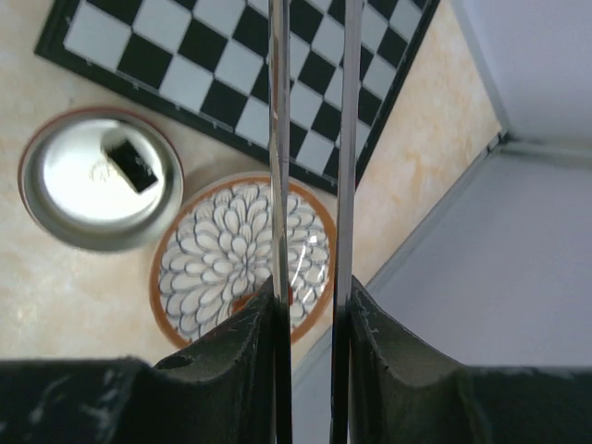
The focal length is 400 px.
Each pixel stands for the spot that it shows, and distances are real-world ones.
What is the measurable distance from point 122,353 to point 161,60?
11.07 inches

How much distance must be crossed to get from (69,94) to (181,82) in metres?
0.09

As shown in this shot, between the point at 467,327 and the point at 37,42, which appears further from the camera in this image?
the point at 467,327

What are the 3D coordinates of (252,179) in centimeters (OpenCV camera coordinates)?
(-4.2, -4.0, 39.0)

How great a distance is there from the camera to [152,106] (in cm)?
34.5

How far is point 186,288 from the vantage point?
409 millimetres

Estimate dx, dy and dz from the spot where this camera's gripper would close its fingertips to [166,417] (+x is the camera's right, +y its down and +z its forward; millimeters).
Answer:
(-21, -1, -105)

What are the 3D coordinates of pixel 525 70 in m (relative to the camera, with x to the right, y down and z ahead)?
(0.304, -0.200, 0.505)

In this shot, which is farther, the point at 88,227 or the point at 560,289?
the point at 560,289

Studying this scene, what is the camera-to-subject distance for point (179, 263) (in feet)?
1.30

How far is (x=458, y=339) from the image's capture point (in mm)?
469

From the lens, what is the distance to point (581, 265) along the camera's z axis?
435 mm

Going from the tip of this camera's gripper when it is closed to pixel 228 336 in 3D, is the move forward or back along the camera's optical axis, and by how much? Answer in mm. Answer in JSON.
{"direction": "back", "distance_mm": 61}

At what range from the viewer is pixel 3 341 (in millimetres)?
360

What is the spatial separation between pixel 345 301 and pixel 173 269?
30.7cm

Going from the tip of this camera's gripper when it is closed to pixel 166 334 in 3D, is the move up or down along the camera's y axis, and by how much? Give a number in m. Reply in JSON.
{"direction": "down", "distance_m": 0.084}

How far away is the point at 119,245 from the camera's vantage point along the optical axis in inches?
13.56

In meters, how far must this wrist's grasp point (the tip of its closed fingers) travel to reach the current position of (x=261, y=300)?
0.04

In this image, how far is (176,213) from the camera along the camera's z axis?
344 mm

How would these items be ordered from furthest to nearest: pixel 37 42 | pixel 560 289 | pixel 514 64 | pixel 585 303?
pixel 514 64
pixel 560 289
pixel 585 303
pixel 37 42

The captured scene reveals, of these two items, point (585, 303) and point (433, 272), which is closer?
point (585, 303)

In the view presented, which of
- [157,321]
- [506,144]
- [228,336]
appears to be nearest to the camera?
[228,336]

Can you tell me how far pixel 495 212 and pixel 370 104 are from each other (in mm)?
268

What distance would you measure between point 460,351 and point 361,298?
409mm

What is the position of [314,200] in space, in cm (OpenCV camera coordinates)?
(2.0, -2.3, 42.5)

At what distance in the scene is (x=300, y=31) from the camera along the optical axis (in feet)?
1.26

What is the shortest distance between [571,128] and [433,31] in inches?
9.40
